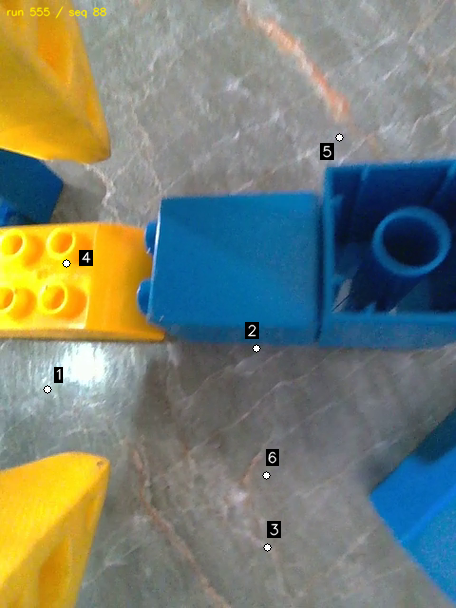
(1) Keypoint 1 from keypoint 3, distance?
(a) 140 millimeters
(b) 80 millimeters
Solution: (b) 80 millimeters
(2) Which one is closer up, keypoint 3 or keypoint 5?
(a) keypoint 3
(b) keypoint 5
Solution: (a) keypoint 3
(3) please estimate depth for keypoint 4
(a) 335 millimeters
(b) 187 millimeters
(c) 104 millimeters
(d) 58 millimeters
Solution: (c) 104 millimeters
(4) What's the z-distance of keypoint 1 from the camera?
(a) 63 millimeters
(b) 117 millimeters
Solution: (b) 117 millimeters
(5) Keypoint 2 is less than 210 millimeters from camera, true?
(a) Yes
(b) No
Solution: (a) Yes
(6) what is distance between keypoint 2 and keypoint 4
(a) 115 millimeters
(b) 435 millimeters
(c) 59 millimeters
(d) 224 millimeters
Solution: (c) 59 millimeters
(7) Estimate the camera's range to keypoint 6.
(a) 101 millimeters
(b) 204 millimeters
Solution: (a) 101 millimeters
